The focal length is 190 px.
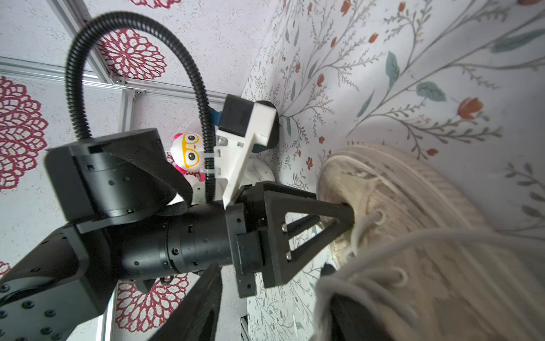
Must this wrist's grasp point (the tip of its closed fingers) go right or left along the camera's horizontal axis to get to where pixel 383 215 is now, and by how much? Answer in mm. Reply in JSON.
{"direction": "right", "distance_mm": 77}

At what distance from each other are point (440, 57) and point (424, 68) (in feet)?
0.033

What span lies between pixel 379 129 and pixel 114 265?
24.8 centimetres

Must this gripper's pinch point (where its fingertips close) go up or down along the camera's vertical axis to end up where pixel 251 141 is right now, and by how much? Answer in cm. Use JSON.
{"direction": "up", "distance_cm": 7.0}

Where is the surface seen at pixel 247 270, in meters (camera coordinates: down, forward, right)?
(0.066, 0.130, -0.016)

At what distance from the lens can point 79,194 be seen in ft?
0.434

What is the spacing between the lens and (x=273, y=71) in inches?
16.04

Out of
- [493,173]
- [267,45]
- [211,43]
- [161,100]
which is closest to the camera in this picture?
[493,173]

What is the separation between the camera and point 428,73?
0.449ft

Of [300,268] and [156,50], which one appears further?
[156,50]

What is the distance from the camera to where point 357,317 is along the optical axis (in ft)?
0.207

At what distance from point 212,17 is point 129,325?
2.620ft

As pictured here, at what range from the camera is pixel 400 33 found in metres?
0.156

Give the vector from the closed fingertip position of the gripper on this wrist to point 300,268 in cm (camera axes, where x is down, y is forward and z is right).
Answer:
(1.8, 4.4, 2.2)

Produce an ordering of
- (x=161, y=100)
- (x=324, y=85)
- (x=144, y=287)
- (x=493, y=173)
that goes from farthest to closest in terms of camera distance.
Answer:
(x=161, y=100), (x=324, y=85), (x=144, y=287), (x=493, y=173)

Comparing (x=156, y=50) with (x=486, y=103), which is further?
(x=156, y=50)

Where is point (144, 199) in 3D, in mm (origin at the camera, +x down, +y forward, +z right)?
(22, 142, -94)

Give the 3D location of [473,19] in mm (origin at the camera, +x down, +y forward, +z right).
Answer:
(-83, 115, 123)

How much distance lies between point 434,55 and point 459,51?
0.014m

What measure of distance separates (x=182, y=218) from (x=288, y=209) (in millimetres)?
88

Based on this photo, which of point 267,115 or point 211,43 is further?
point 211,43

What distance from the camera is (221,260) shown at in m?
0.152

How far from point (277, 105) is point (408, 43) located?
10.02 inches

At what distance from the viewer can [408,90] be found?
0.490 ft

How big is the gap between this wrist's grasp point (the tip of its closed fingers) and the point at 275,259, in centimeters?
3.6

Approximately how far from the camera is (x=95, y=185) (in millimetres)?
132

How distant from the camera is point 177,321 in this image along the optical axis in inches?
2.40
